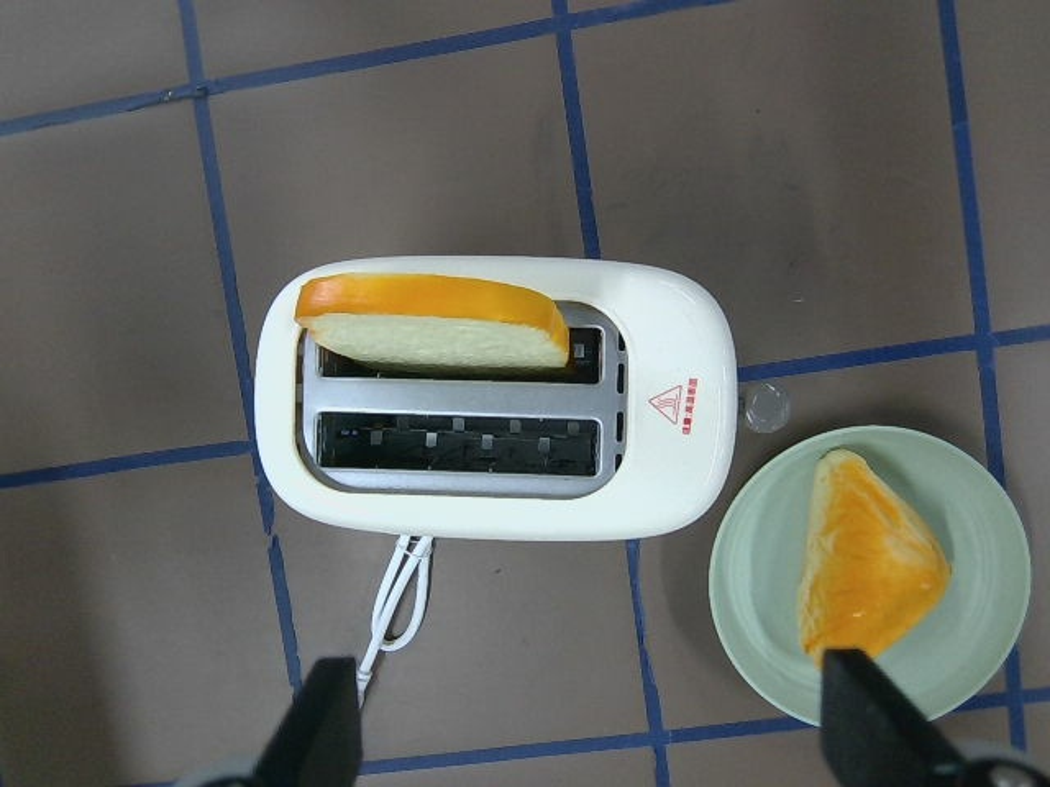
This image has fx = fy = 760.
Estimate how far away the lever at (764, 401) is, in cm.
35.0
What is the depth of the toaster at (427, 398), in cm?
34.4
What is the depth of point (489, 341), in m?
0.302
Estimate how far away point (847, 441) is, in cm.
48.2
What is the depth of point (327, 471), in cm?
35.1
